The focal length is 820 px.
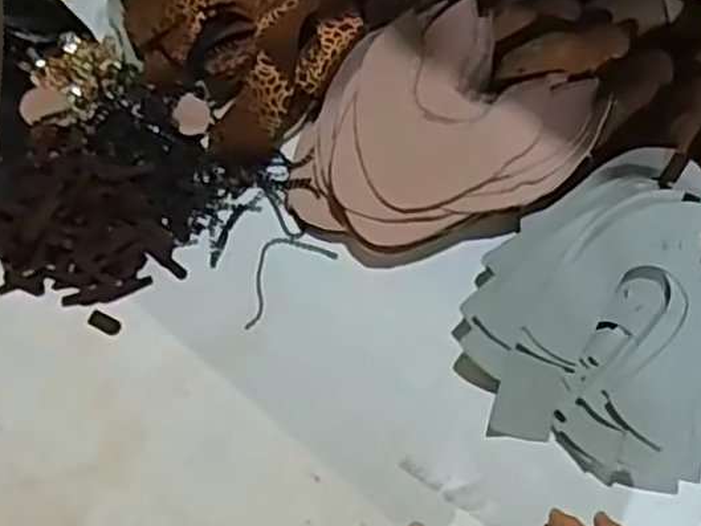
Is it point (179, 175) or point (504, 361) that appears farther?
point (179, 175)

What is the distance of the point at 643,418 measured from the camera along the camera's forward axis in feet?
1.92

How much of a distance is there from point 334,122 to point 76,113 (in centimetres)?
23.3

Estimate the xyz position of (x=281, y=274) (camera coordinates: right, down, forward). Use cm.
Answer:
(-5.8, 1.0, 70.4)

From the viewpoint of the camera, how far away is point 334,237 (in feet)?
2.33

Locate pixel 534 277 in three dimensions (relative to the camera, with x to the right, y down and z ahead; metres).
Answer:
(0.145, 0.011, 0.632)

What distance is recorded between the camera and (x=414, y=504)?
615 mm

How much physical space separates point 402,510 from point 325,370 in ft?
0.42

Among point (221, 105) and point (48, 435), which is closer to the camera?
point (48, 435)

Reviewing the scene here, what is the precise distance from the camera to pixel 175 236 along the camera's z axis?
71.9 cm

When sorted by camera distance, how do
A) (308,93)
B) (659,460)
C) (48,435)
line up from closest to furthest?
(659,460) < (48,435) < (308,93)

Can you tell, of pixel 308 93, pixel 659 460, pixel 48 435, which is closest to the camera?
pixel 659 460

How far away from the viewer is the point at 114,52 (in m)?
0.74

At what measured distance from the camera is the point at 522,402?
2.058 ft

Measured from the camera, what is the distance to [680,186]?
2.021 feet

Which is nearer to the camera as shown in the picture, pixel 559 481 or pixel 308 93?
pixel 559 481

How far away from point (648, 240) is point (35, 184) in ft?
1.69

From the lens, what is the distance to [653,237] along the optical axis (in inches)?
23.45

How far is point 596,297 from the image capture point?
614mm

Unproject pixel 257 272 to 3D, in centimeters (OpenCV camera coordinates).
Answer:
(-7.9, 0.8, 70.7)

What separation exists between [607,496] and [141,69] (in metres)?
0.54

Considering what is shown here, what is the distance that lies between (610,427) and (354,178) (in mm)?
290

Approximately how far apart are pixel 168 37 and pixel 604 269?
0.42m
